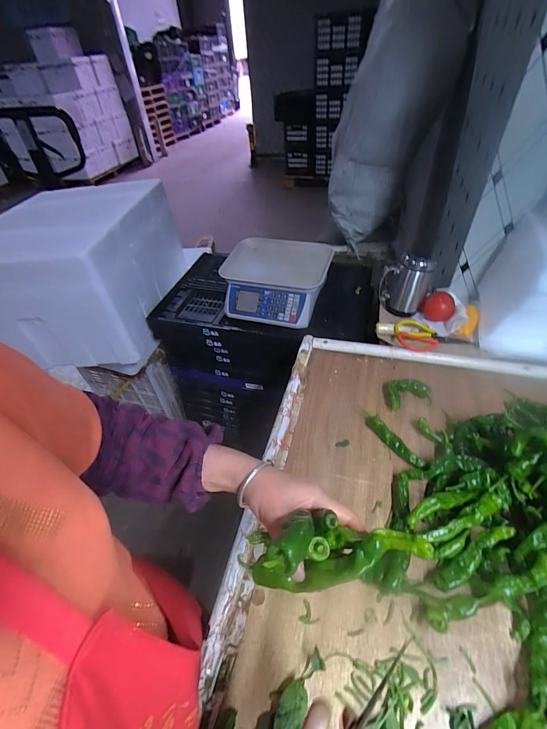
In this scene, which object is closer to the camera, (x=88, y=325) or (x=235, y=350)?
(x=88, y=325)

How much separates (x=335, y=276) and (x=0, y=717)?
981 mm

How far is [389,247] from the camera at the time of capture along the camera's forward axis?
4.978 ft

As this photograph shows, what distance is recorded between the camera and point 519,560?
42.6 centimetres

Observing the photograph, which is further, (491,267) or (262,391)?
(262,391)

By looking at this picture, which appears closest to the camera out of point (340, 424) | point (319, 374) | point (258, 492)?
point (258, 492)

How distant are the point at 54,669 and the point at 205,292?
0.957 meters

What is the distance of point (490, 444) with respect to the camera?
0.530 m

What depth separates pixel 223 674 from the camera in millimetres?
391

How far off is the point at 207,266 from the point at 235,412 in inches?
20.35

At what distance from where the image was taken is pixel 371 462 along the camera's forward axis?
57.4cm

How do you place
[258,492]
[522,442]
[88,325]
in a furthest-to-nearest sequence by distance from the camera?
[88,325]
[522,442]
[258,492]

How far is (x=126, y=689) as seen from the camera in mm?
208

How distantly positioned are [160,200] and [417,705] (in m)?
1.306

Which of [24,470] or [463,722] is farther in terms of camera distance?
[463,722]

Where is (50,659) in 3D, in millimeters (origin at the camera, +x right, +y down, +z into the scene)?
(-113, 150, 168)

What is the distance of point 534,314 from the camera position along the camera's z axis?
0.649m

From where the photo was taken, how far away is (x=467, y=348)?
0.730m

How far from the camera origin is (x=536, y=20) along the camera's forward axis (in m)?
0.567

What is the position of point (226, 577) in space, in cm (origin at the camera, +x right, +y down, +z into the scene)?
(-6.3, 28.5, 44.2)

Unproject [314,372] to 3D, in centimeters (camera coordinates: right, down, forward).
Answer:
(9.0, 1.9, 73.4)

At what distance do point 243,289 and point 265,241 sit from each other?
0.212 m

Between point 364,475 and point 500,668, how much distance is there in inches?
10.42
